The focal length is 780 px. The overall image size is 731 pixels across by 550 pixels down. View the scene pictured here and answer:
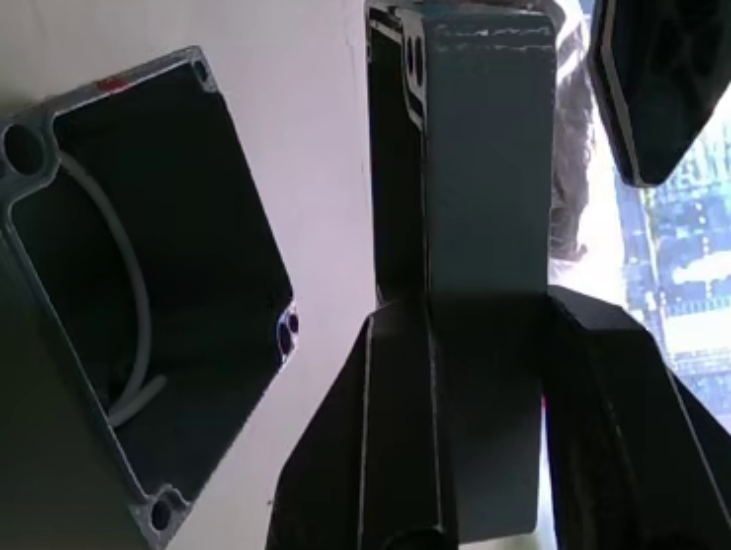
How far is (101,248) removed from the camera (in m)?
0.193

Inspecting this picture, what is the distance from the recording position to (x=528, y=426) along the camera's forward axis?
0.101 m

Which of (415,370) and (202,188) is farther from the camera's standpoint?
(202,188)

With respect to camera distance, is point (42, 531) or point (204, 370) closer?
point (42, 531)

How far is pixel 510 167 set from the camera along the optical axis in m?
0.092

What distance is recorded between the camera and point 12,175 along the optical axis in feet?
0.360

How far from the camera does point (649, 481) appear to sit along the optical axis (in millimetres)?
64

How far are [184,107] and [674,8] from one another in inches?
4.24

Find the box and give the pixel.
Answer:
(87, 329)

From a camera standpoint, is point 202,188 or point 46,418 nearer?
point 46,418

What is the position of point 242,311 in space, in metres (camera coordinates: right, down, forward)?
(-0.032, 0.009, 0.198)

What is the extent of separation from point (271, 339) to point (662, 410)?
5.18 inches

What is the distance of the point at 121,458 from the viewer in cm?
12.3

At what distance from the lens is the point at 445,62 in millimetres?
87

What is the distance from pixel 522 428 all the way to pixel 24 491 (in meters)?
0.084

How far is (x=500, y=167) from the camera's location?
0.091m

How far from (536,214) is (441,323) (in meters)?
0.018

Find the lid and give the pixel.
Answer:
(475,149)

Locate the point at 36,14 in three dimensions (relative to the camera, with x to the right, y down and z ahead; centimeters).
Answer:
(-8.2, -6.5, 19.1)
